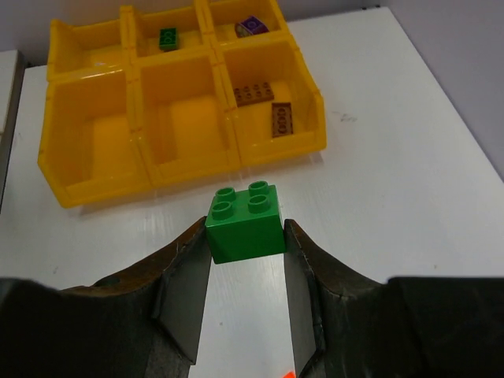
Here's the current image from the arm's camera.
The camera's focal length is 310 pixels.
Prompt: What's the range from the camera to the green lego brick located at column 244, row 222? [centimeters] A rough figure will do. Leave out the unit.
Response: 12

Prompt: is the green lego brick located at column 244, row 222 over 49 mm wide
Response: no

